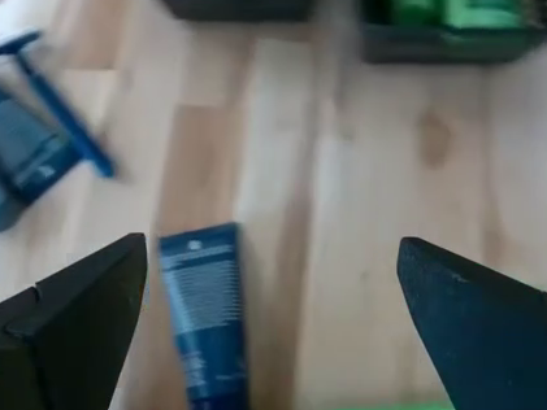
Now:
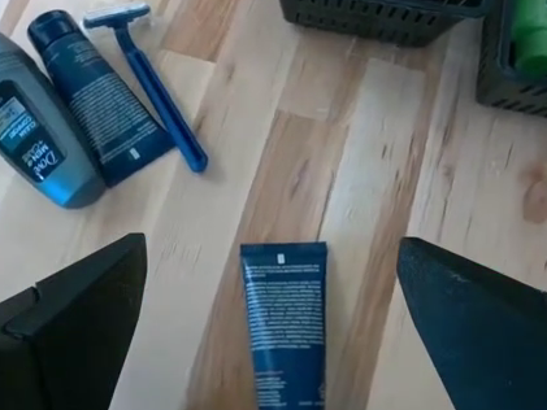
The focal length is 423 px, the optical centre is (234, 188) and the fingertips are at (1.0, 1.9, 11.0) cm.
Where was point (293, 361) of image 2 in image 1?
[212, 339]
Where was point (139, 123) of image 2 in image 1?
[44, 142]
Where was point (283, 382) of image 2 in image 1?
[202, 361]
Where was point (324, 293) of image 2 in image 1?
[238, 270]
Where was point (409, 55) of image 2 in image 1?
[293, 29]
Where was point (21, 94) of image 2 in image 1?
out of view
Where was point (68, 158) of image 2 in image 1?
out of view
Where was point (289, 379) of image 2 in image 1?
[209, 357]
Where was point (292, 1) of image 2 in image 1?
[174, 0]
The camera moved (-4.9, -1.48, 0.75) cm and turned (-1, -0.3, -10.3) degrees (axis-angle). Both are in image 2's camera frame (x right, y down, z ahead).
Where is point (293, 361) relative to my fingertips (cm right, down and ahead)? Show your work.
In image 1: (212, 339)
Lens distortion: small
Without the rotation = (212, 339) rotated by (1, 0.3, 10.3) degrees = (189, 325)
Parallax in x = 189 - 293 = -104 px
Pixels from centre = 189 - 234 = -45 px
Depth = (focal length * move right - pixels from centre * move ahead) / parallax = (423 * (-4.9) - (-45) * 0.75) / (-104) = (-2072.7 - (-33.75)) / (-104) = -2038.95 / (-104) = 19.6 cm
Right of the camera = (x - centre x) * depth / focal length = (293 - 234) * 19.6 / 423 = 2.7 cm
Down from the camera = (y - centre y) * depth / focal length = (361 - 188) * 19.6 / 423 = 8.0 cm
From the fingertips = (right, down, depth) - fingertips = (2.7, 8.0, 19.6) - (1.0, 1.9, 11.0) = (1.7, 6.1, 8.6) cm
Between the fingers? no
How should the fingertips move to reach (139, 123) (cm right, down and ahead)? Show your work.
In image 1: (44, 142)
Lens distortion: small
Without the rotation = (44, 142) rotated by (1, 0.3, 10.3) degrees = (58, 102)
Parallax in x = 58 - 139 = -81 px
Pixels from centre = 58 - 234 = -176 px
Depth = (focal length * move right - pixels from centre * move ahead) / parallax = (423 * (-4.9) - (-176) * 0.75) / (-81) = (-2072.7 - (-132)) / (-81) = -1940.7 / (-81) = 24.0 cm
Right of the camera = (x - centre x) * depth / focal length = (139 - 234) * 24.0 / 423 = -5.4 cm
Down from the camera = (y - centre y) * depth / focal length = (123 - 188) * 24.0 / 423 = -3.7 cm
From the fingertips = (right, down, depth) - fingertips = (-5.4, -3.7, 24.0) - (1.0, 1.9, 11.0) = (-6.4, -5.6, 13.0) cm
Between the fingers? no
